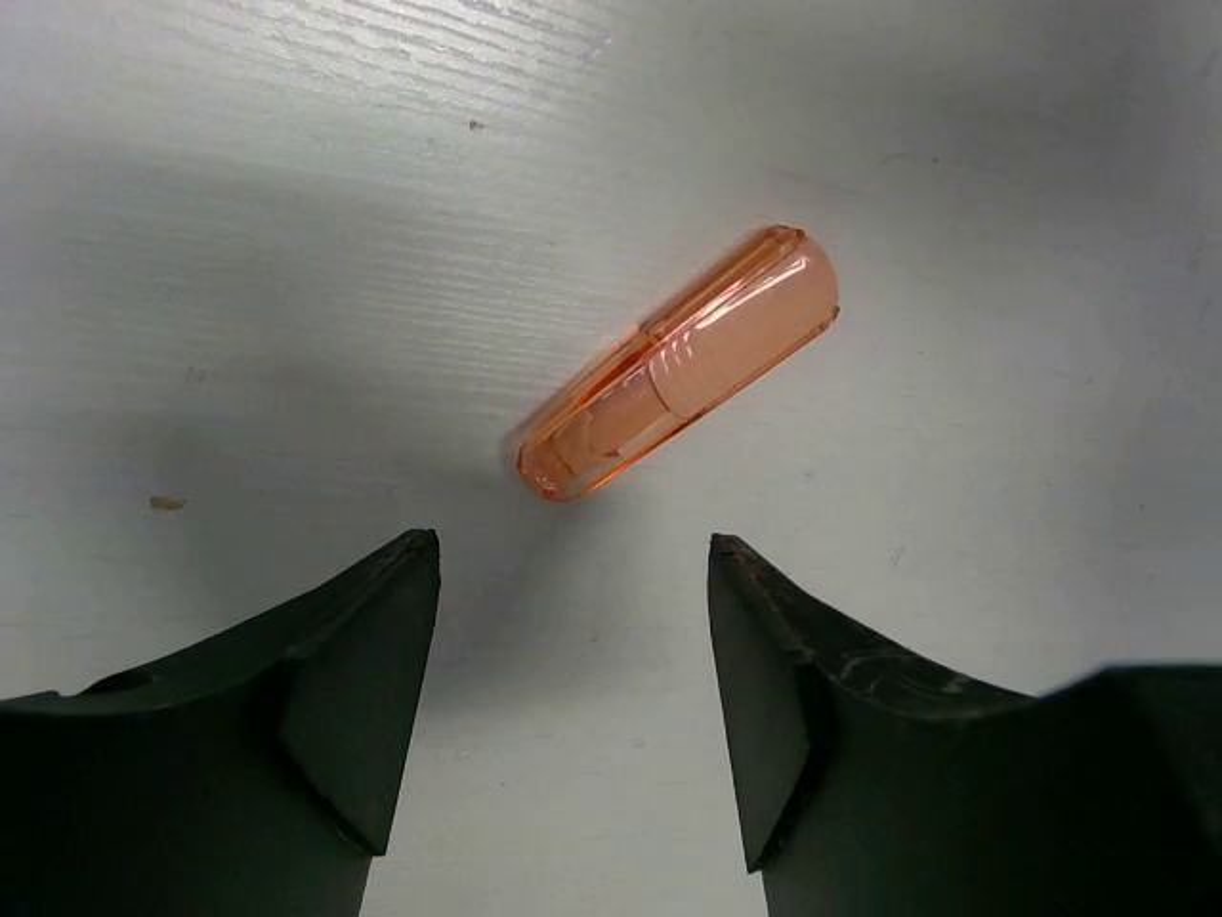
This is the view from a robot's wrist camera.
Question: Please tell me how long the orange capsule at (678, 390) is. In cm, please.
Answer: 8 centimeters

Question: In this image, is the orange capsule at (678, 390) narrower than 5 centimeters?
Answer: yes

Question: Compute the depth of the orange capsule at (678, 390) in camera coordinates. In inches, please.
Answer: 7 inches

